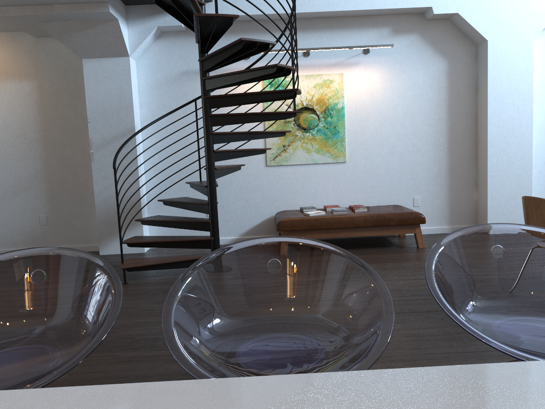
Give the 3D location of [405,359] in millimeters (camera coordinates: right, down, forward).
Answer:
(785, 913, 2806)

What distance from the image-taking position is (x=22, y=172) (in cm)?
650

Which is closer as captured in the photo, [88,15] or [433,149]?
[88,15]

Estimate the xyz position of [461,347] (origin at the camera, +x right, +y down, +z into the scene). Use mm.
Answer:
(1162, 879, 2937)

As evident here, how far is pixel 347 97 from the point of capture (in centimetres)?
648

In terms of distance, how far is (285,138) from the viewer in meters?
6.51

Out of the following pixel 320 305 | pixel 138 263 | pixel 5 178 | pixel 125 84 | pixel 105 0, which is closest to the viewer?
pixel 320 305

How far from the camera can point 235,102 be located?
16.1 feet

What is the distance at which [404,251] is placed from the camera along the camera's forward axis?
567 centimetres

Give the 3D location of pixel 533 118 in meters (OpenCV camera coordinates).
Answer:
(3.60, -1.19, 6.56)

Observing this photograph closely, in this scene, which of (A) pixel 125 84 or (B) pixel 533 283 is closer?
(B) pixel 533 283

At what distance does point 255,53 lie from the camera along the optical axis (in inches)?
175

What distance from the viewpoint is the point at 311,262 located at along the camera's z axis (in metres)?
1.29

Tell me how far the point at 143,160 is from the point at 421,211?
391 cm

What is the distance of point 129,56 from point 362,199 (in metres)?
3.62

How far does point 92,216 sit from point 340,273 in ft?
19.6

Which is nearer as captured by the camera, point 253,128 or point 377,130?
point 253,128

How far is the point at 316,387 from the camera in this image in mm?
791

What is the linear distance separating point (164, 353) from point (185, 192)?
372cm

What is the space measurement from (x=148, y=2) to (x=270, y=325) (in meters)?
5.67

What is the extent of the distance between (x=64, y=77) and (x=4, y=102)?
883 millimetres

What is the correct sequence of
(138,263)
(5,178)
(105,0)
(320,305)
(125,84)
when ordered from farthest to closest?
1. (5,178)
2. (125,84)
3. (105,0)
4. (138,263)
5. (320,305)

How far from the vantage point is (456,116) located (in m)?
6.54
